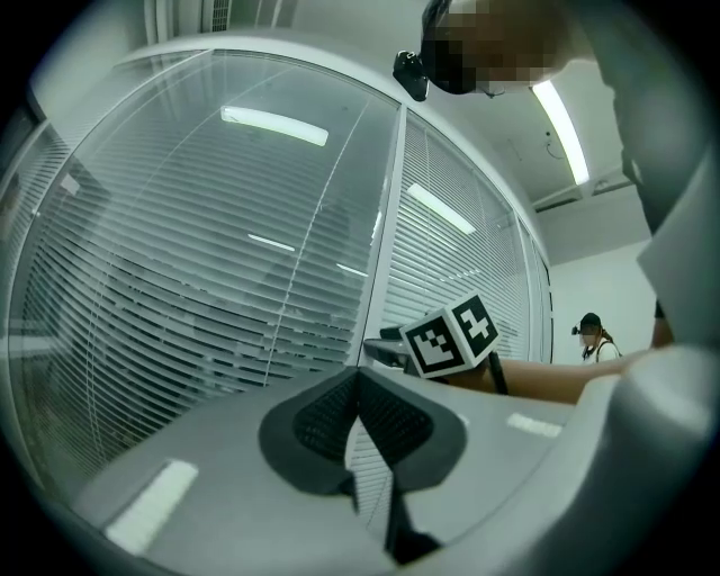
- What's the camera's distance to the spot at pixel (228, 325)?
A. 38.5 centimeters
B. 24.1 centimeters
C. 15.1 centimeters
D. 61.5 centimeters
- B.
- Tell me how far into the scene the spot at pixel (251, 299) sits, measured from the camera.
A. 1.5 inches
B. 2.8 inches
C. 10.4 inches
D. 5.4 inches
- C.
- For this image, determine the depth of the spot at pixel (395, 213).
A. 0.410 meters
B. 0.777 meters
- A.
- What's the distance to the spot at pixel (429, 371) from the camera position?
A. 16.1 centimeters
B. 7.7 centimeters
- A.
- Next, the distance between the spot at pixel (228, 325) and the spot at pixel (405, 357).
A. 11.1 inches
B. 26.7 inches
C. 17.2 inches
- A.
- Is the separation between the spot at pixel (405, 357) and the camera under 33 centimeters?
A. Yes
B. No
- A.
